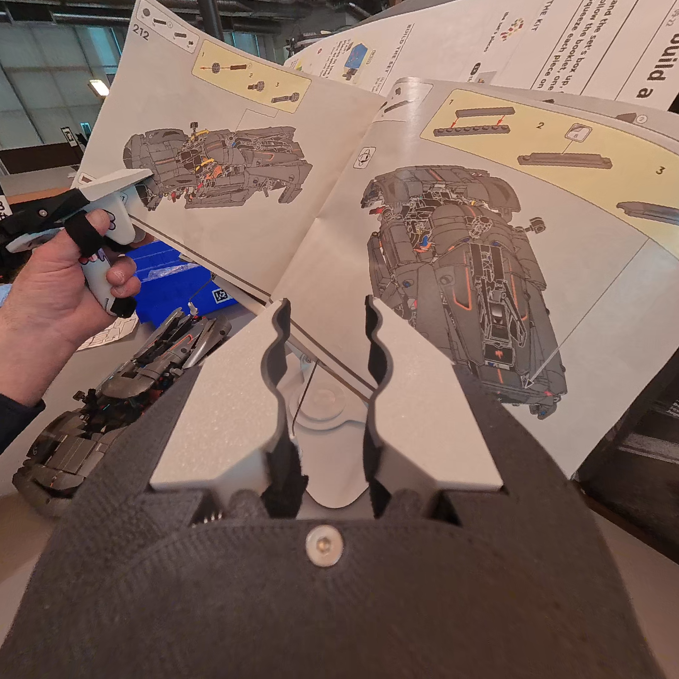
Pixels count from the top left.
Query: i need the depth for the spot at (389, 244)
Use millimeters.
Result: 189 millimeters
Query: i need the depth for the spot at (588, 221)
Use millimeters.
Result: 162 millimeters
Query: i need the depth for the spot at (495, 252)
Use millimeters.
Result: 171 millimeters
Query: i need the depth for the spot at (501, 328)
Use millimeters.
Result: 170 millimeters
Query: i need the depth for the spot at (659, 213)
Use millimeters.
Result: 158 millimeters
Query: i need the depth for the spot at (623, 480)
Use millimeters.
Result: 272 millimeters
